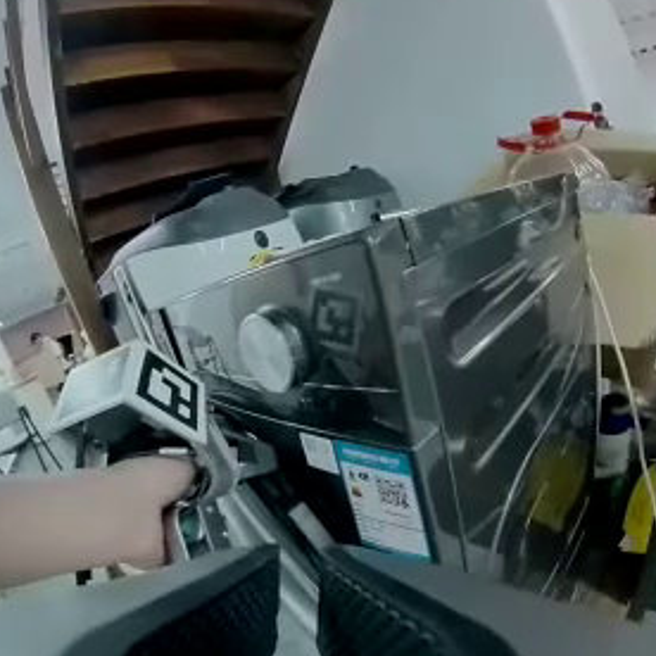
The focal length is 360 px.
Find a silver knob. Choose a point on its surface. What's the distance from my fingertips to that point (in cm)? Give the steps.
Where the fingertips would meet: at (278, 544), depth ≈ 10.7 cm
Silver knob: at (274, 350), depth ≈ 25.2 cm
Forward = object depth - fingertip depth = 25.2 - 10.7 = 14.5 cm
Right of the fingertips ≈ -1.1 cm
Down from the fingertips ≈ -7.1 cm
Straight-line distance = √(forward² + right² + down²) = √(14.5² + (-1.1)² + (-7.1)²) = 16.2 cm
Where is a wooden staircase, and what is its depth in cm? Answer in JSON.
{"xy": [158, 67], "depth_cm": 108.3}
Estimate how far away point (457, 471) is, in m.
0.250
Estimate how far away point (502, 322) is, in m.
0.274
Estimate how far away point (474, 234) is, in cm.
23.8
